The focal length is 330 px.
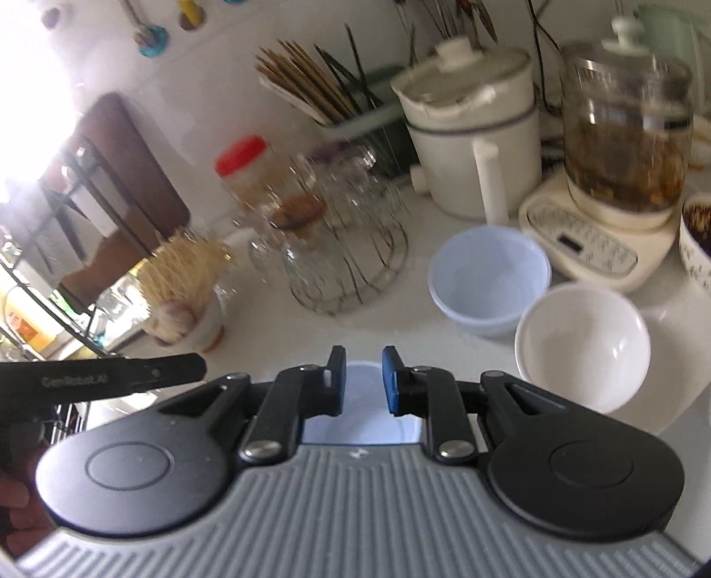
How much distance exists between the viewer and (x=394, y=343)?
0.336m

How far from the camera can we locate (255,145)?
0.451 meters

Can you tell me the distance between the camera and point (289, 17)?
37.5cm

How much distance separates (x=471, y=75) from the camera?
0.272 meters

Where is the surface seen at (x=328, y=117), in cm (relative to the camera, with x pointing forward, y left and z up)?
(42.0, 3.9, 24.1)

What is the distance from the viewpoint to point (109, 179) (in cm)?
39.4

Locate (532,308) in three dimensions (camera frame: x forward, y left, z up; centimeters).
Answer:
(24.5, -14.6, -1.7)

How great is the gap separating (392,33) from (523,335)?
50.0cm

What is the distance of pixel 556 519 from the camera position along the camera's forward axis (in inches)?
1.35

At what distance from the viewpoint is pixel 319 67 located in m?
0.412

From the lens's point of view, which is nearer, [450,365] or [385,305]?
[450,365]

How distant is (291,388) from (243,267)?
1.604 ft

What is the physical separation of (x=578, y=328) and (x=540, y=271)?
0.217ft

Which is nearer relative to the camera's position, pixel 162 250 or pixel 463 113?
pixel 463 113

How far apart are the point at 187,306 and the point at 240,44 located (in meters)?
0.405

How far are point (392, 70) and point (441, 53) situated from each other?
0.177 m

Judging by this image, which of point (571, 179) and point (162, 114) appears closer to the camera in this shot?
point (571, 179)

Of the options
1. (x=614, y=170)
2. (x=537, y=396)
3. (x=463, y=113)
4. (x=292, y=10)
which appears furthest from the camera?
(x=292, y=10)

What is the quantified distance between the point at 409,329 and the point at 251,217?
21.4 cm

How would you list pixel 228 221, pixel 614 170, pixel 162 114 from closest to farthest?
pixel 614 170
pixel 162 114
pixel 228 221

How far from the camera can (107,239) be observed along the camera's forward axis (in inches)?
17.11

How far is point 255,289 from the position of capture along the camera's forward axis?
484 millimetres

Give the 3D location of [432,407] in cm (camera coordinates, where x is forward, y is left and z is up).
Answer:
(7.4, -1.8, -2.9)
